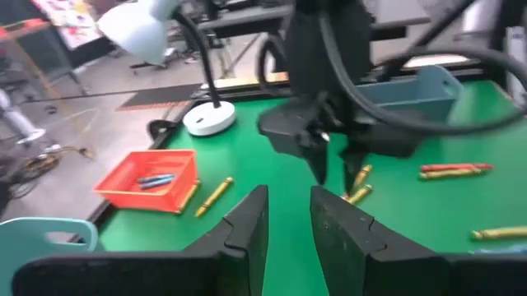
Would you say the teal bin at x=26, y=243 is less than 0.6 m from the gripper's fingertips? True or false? true
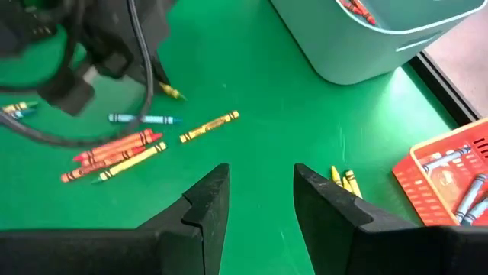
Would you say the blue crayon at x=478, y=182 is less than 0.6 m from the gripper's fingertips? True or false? true
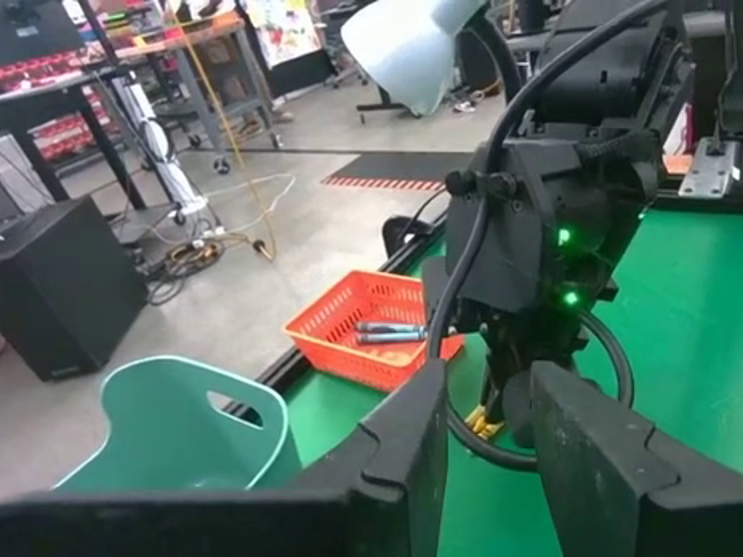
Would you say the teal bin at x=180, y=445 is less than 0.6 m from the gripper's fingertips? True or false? true
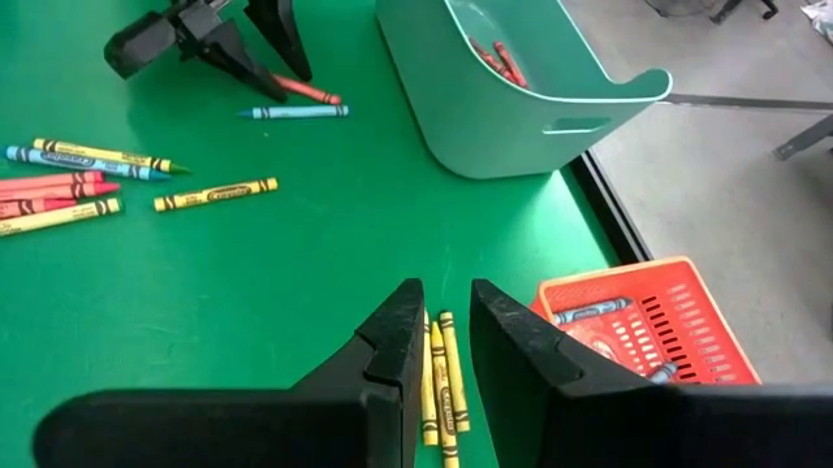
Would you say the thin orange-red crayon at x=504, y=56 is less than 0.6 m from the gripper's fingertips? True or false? true
